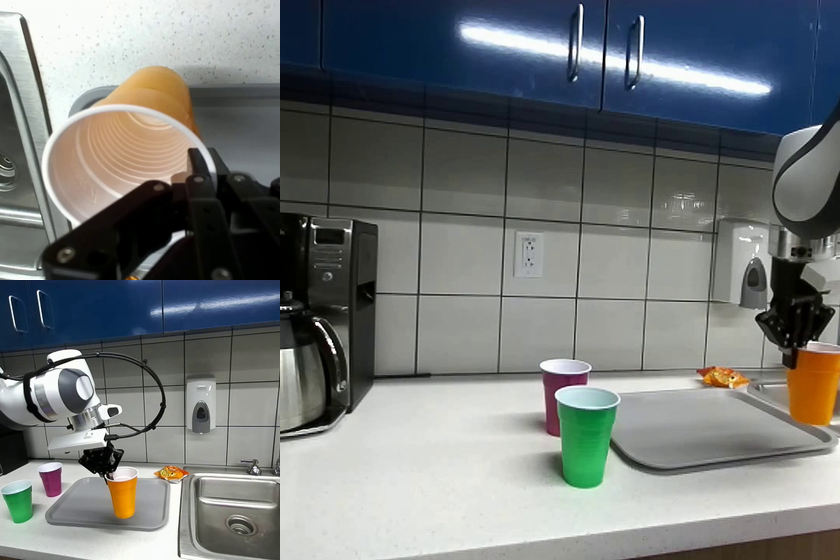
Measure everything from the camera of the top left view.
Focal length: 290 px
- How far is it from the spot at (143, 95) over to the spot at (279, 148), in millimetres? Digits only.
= 250
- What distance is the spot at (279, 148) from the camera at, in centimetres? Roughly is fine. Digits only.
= 33
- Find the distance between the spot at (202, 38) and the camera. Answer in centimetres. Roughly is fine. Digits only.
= 29
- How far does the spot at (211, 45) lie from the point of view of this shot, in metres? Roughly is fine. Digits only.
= 0.29
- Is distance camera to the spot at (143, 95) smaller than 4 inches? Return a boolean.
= false
